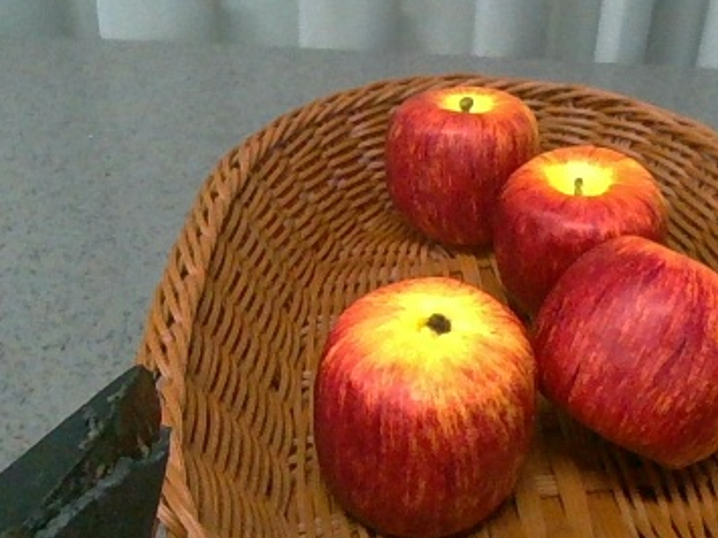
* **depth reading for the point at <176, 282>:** 0.268 m.
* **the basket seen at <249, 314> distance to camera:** 0.300 m.
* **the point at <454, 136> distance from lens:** 0.335 m.
